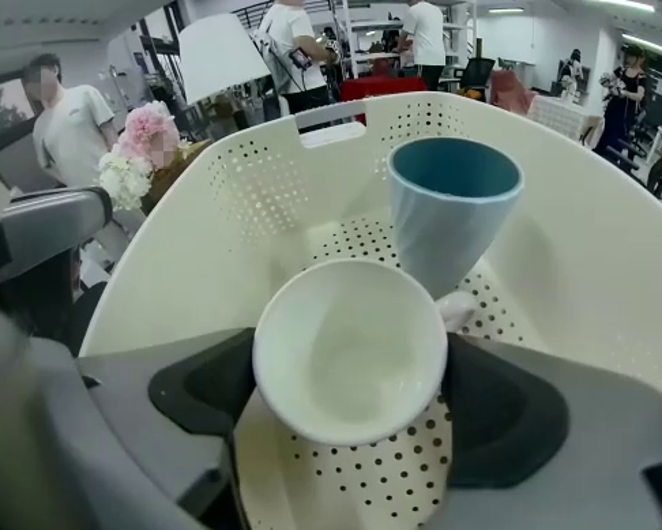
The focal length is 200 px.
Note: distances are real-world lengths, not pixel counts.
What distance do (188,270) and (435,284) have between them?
166 mm

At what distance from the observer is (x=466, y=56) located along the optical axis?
5.843 ft

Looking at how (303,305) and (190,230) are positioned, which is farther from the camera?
(190,230)

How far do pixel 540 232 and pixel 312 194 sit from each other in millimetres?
224

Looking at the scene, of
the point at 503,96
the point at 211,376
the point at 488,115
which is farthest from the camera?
the point at 503,96

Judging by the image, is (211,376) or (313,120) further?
(313,120)

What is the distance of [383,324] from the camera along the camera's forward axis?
0.289 ft

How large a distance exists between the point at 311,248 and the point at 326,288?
156 mm

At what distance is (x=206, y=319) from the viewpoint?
4.81 inches

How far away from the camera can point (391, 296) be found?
0.09 metres

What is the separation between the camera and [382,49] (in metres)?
1.75

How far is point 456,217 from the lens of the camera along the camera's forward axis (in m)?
0.08

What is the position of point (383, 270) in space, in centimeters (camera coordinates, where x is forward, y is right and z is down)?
(9.2, 2.4, 0.3)

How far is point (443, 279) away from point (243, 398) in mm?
135

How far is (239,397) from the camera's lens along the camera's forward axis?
0.07 meters

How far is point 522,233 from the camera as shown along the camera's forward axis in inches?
4.84

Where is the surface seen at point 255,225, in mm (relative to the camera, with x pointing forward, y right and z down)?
(222, -85, -43)
